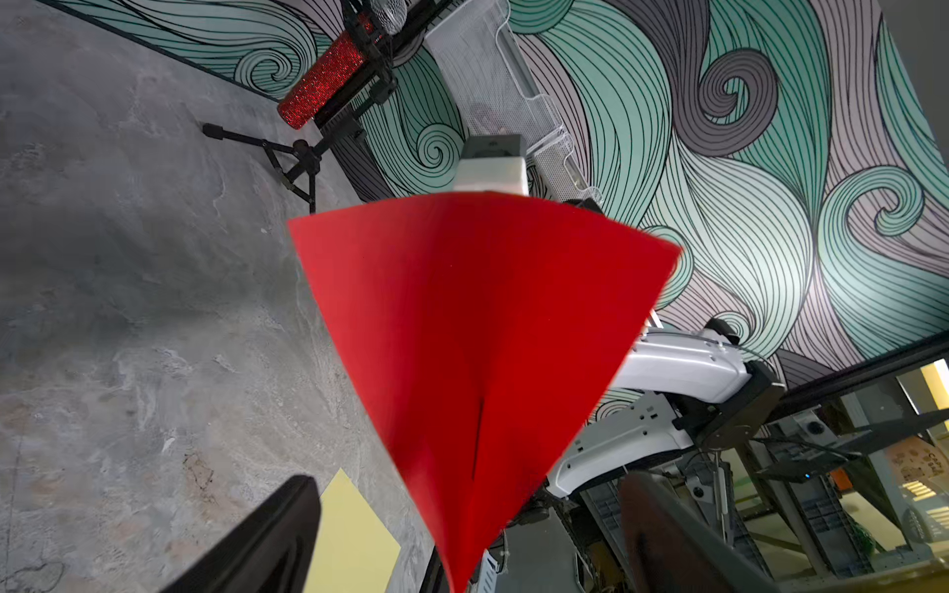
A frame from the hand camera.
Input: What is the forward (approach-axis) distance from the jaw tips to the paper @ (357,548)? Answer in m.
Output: 0.141 m
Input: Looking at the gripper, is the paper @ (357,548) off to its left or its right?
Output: left
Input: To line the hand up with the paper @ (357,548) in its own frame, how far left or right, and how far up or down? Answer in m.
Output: 0.117 m to the left, 0.288 m down
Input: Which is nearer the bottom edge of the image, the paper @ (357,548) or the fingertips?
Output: the paper @ (357,548)
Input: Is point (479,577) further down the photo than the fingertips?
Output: yes
